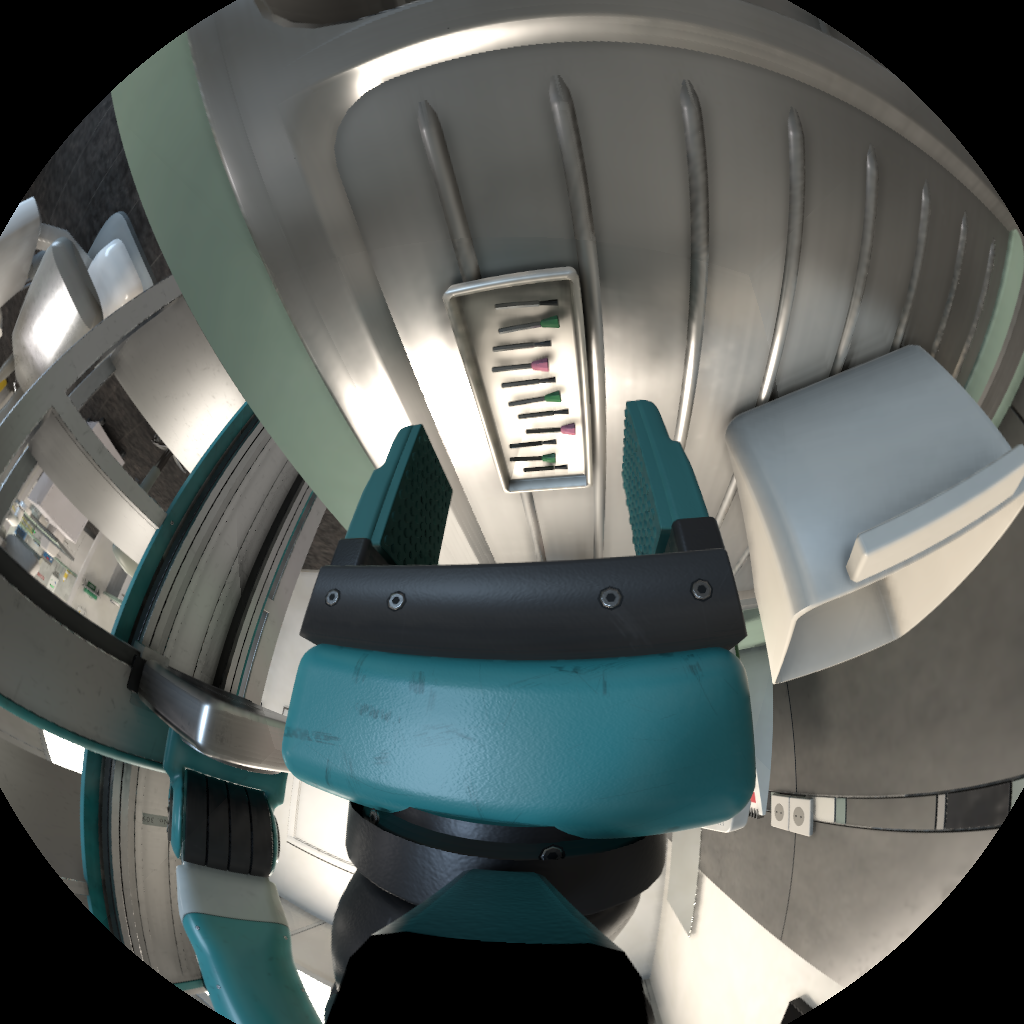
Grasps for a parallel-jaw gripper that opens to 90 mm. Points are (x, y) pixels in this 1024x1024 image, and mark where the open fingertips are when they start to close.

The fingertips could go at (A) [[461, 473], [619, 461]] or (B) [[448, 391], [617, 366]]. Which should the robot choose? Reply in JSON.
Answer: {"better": "B", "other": "off_balance"}

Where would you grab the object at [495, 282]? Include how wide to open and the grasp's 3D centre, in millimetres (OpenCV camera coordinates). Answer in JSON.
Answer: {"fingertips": [[457, 402], [611, 385]], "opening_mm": 72, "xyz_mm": [10, -55, 154]}

